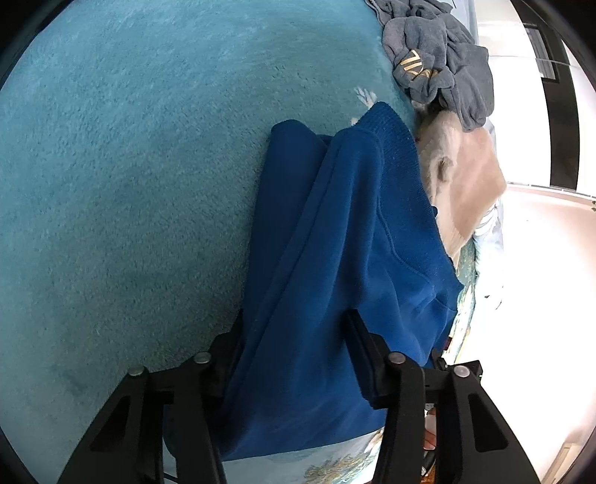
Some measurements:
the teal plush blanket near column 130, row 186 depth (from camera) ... 8.4cm
